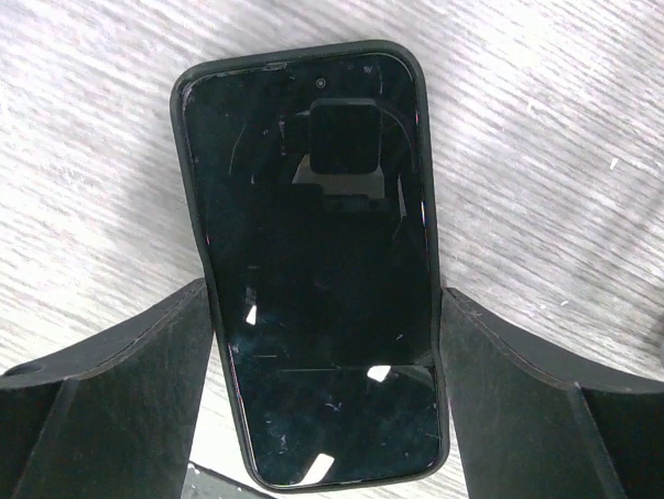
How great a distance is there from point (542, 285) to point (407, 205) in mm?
59

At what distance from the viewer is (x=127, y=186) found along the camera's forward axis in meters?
0.14

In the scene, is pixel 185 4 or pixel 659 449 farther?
pixel 185 4

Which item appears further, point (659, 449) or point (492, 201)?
point (492, 201)

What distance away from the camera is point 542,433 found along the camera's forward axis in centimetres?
7.1

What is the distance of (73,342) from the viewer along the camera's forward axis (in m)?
0.16

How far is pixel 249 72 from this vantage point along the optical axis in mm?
124

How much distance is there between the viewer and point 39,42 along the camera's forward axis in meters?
0.13

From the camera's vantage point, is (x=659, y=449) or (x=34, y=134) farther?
(x=34, y=134)

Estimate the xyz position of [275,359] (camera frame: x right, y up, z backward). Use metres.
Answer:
(-0.019, -0.037, -0.145)

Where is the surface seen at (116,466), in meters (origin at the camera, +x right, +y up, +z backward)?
(-0.040, -0.040, -0.079)

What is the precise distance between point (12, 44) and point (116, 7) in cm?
3.5

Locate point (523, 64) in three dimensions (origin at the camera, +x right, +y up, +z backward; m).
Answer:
(0.060, 0.058, -0.133)

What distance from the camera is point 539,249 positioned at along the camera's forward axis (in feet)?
0.48

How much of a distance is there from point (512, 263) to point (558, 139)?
0.04 metres

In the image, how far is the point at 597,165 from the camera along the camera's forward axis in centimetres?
14.0

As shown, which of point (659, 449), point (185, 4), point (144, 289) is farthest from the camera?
point (144, 289)

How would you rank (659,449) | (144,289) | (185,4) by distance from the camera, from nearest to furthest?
(659,449), (185,4), (144,289)

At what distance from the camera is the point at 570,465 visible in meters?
0.06

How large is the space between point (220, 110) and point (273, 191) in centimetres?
2.8

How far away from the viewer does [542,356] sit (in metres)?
0.09

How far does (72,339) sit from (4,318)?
0.03m

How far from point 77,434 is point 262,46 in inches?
4.48
